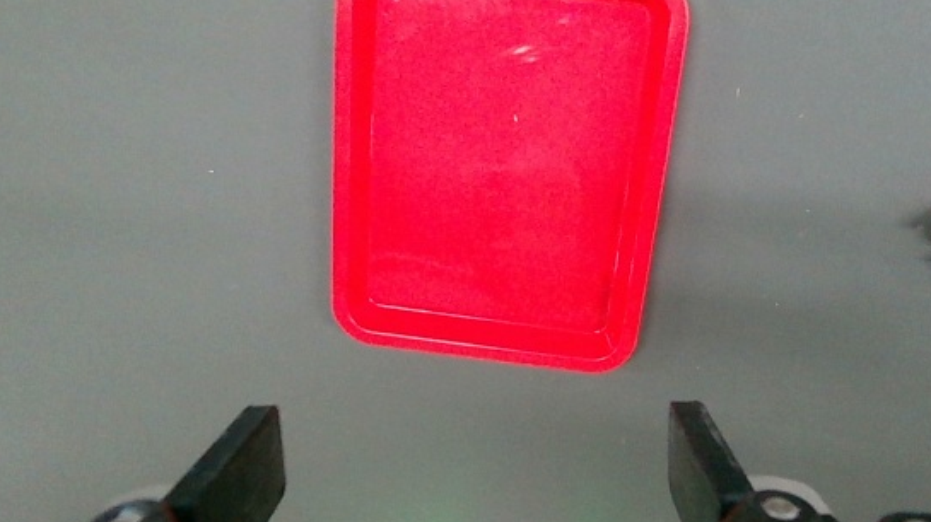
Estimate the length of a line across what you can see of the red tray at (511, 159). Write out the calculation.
Physical size ≈ 27.1 cm
Edge pixels: (333, 142), (665, 175)
Size in pixels = √((665 - 333)² + (175 - 142)²) = 334 px
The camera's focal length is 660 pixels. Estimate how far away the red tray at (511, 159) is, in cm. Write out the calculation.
Depth = focal length × physical size / size in pixels = 660 × 27.1 / 334 = 53.6 cm
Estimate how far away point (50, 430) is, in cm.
68.0
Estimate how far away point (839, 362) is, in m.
0.582
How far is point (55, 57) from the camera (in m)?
0.563
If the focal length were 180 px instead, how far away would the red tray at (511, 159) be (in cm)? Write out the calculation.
Depth = focal length × physical size / size in pixels = 180 × 27.1 / 334 = 14.6 cm
